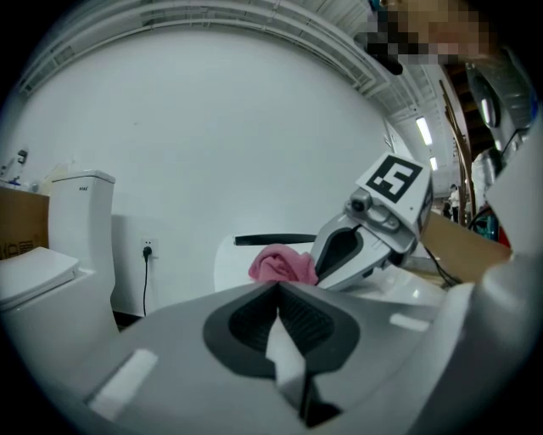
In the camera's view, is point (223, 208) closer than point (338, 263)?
No

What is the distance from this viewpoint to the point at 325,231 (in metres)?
0.180

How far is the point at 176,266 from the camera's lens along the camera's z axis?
45.8 cm

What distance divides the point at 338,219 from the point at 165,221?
628 millimetres

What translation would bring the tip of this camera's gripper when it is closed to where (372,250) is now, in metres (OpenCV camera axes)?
(0.103, -0.015, 0.011)

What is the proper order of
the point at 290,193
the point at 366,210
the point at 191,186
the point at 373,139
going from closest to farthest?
the point at 366,210 < the point at 191,186 < the point at 290,193 < the point at 373,139

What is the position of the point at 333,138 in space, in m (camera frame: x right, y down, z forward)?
(0.469, -0.618, 0.877)

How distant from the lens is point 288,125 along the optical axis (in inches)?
28.42

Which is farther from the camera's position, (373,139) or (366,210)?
(373,139)

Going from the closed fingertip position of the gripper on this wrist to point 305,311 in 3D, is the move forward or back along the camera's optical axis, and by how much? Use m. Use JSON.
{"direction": "back", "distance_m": 0.043}

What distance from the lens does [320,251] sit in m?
0.164

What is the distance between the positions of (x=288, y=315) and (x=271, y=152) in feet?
2.352

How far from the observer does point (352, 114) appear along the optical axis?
3.609 ft

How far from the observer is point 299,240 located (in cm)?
41.3

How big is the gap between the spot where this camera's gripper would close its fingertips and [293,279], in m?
0.037

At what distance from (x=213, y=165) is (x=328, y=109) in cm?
115.0

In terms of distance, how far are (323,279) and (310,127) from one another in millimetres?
991

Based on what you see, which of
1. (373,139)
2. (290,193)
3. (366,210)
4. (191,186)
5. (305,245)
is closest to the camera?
(366,210)

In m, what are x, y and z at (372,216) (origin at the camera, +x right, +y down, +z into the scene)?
(0.115, 0.000, 0.128)

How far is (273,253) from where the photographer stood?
0.498 ft

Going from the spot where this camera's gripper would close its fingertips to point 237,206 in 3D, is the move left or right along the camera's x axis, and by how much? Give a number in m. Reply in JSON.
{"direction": "left", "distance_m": 0.175}

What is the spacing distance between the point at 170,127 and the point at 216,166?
0.352 metres

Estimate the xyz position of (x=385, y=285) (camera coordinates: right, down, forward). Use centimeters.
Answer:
(19.5, 12.0, 16.5)

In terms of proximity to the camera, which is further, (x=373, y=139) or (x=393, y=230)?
(x=373, y=139)

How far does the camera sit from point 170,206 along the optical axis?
0.469 m

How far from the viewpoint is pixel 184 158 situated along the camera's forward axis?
496mm

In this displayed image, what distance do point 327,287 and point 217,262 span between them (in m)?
0.203
